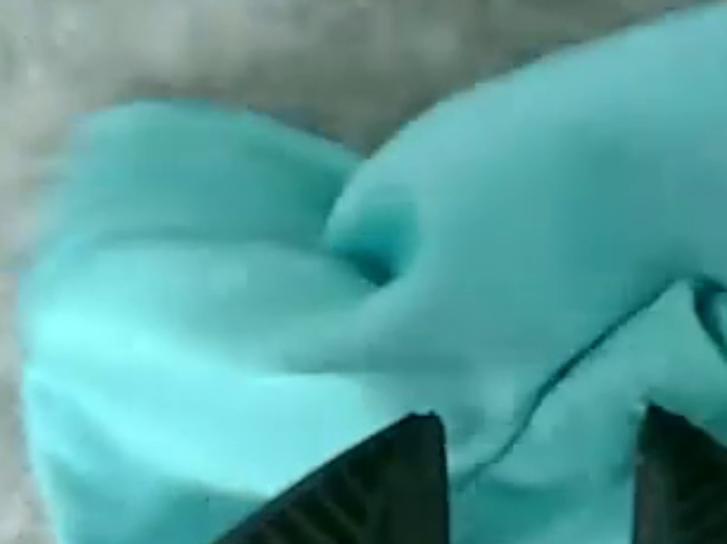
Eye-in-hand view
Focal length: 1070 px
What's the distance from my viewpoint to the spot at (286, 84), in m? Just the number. 0.152
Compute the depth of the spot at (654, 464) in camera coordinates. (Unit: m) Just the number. 0.117
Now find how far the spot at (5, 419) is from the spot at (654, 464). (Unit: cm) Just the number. 10.2
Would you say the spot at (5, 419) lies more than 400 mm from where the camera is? no
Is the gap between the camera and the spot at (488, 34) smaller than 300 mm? yes
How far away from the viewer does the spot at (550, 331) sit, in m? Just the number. 0.136
